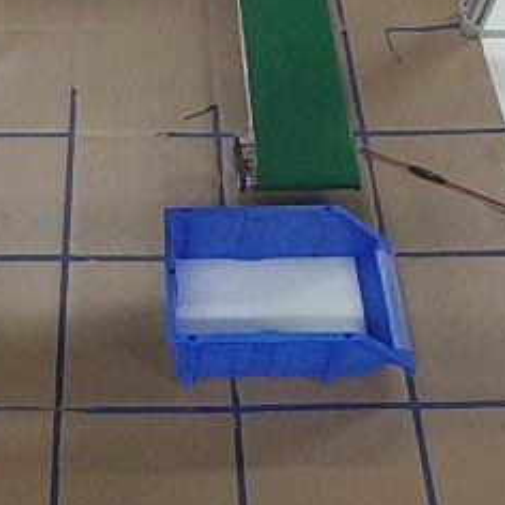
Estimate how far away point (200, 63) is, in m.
1.372
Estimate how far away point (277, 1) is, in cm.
135.0
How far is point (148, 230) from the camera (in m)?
1.200
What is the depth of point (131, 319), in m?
1.129
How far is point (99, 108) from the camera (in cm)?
131.9
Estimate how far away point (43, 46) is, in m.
1.399
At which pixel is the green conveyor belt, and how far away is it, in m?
(300, 129), 1.213 m
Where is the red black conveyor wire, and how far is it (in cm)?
(420, 172), 125.5 cm
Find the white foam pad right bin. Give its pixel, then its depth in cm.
(210, 294), 111.2 cm
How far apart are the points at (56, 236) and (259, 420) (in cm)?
41.1
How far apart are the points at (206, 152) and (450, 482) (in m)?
0.612
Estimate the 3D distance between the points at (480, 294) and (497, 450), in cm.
23.6
